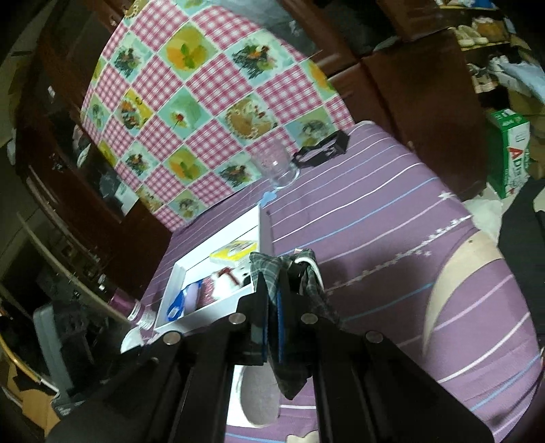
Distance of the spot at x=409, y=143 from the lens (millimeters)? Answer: Approximately 486 mm
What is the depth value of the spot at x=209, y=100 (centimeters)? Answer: Approximately 43.2 cm
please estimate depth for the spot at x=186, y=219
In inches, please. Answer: Approximately 30.0 in
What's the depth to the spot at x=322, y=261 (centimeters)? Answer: Approximately 25.8 cm
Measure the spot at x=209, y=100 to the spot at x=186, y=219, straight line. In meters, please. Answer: Approximately 0.470 m
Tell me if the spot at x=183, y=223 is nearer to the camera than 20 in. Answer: No
